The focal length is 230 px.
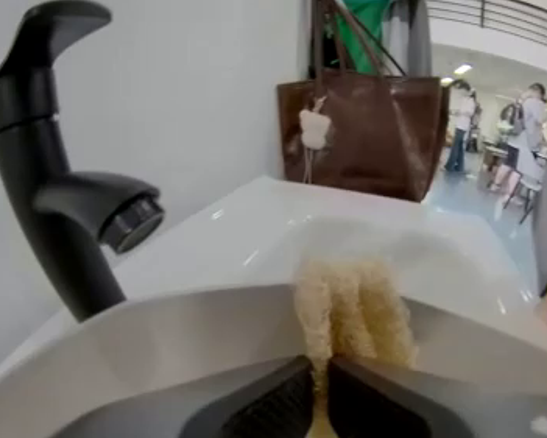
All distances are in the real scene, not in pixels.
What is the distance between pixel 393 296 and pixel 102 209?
0.129 metres

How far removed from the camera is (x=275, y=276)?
246 mm

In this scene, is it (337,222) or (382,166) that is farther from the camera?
(382,166)

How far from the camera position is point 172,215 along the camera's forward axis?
0.312 meters

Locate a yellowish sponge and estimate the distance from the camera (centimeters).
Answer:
(352, 304), 10.5 centimeters

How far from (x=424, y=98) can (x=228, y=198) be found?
42.3cm

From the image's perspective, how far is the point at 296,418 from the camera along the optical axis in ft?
0.266

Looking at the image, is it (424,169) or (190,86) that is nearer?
(190,86)

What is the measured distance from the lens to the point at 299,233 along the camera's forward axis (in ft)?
0.975

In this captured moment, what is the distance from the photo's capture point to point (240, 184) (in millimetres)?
432

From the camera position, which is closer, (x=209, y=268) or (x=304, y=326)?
(x=304, y=326)

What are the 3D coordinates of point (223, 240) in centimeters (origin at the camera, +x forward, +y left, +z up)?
(28.3, 6.0, -2.6)

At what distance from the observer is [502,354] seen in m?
0.064

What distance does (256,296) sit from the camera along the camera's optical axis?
0.116 metres

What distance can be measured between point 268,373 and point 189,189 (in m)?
0.295

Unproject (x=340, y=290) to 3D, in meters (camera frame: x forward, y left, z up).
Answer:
(0.107, -0.032, -0.035)

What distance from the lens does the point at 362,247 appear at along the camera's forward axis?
283 millimetres

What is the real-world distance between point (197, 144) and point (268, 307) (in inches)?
11.38
